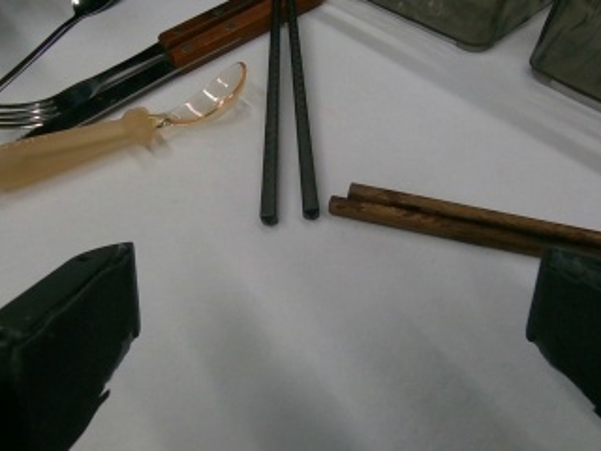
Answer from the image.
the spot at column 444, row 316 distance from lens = 12.6 cm
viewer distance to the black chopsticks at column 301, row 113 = 18.0 cm
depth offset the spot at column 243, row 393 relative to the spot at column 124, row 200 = -4.9 cm
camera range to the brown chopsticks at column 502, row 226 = 14.0 cm
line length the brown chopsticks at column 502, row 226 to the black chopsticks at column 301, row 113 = 9.3 cm
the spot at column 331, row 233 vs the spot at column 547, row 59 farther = The spot at column 547, row 59
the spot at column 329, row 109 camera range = 18.6 cm
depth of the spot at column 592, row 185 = 14.8 cm
